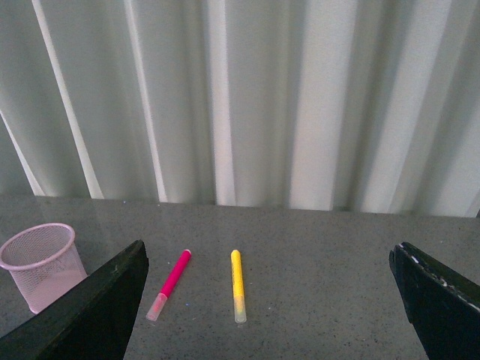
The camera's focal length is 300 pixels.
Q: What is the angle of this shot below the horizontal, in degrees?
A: 28
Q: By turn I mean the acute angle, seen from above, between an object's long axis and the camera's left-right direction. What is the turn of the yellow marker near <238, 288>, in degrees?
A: 86
